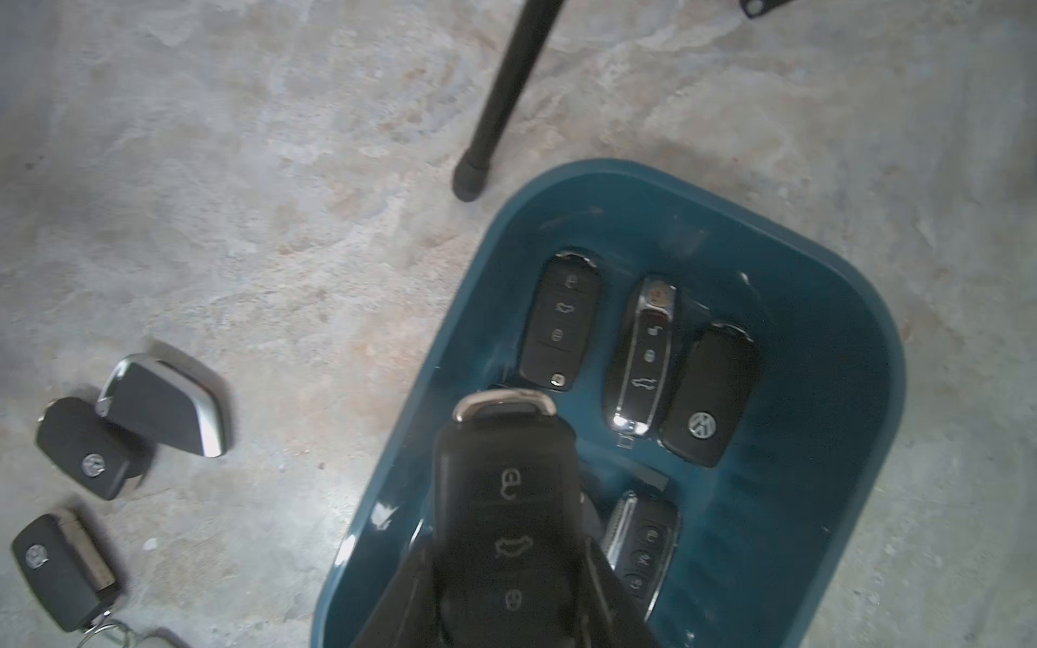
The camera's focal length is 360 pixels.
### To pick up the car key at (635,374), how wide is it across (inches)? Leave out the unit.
1.0

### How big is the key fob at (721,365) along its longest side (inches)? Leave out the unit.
2.7

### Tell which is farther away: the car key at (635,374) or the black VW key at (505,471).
car key

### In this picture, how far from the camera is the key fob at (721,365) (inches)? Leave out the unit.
7.2

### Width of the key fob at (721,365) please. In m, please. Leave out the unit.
0.033

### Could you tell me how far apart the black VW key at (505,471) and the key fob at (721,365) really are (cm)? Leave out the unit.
14.9

